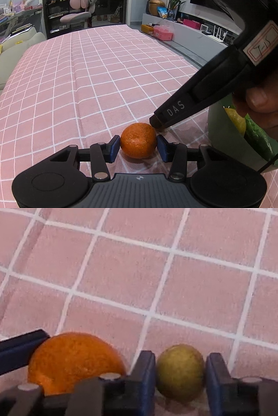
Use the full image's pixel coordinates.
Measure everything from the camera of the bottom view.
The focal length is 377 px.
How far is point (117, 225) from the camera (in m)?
0.22
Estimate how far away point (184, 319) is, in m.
0.19
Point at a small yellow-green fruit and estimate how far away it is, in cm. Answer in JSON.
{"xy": [180, 370], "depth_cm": 14.6}
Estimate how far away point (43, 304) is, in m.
0.20
